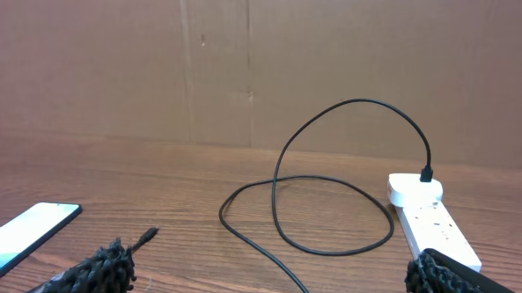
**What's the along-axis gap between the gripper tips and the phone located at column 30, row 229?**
I'd say 0.231 meters.

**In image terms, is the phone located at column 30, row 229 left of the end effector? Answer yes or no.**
Yes.

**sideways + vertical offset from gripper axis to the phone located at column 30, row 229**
Move 0.336 meters left and 0.175 meters down.

